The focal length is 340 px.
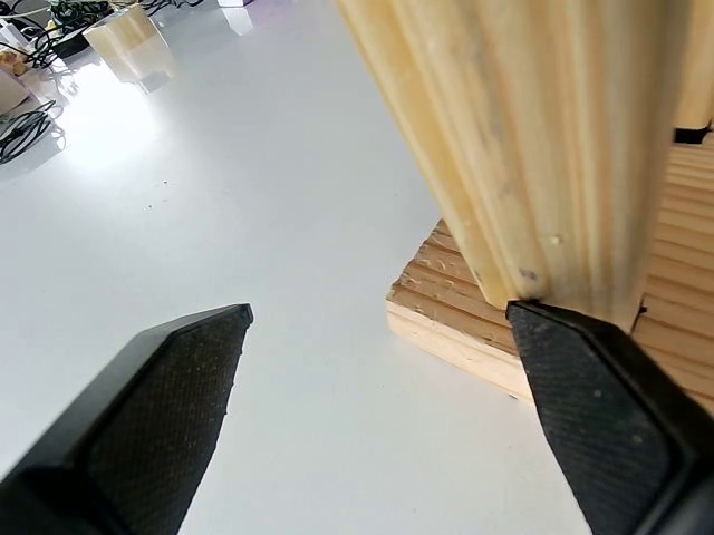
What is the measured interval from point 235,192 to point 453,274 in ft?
0.587

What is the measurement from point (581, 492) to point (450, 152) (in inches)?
2.91

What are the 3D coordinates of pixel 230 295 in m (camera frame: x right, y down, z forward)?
(-0.072, 0.004, 0.179)

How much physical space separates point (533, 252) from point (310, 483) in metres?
0.101

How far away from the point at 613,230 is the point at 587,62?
3.8 cm

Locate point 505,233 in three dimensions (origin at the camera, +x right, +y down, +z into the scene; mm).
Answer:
(33, -13, 80)

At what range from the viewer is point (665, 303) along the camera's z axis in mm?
103

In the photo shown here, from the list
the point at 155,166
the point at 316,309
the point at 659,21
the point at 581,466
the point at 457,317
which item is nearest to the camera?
the point at 659,21

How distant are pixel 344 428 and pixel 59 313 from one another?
0.202m

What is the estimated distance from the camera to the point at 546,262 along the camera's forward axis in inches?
3.28

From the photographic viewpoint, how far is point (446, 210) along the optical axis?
85mm

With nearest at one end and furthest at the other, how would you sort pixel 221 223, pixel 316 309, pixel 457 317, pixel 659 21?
pixel 659 21
pixel 457 317
pixel 316 309
pixel 221 223

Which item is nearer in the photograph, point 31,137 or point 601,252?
point 601,252

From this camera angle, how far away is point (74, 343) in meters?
0.187

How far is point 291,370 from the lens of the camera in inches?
5.65

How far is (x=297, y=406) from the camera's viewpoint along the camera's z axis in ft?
0.438

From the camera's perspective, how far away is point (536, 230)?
77 millimetres

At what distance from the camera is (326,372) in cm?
13.9

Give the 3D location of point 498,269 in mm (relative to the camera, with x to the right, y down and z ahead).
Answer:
(37, -6, 94)

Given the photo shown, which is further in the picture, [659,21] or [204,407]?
[204,407]

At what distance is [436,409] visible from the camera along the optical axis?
120 mm

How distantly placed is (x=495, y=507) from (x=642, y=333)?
0.219 ft

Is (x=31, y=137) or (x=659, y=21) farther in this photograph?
(x=31, y=137)
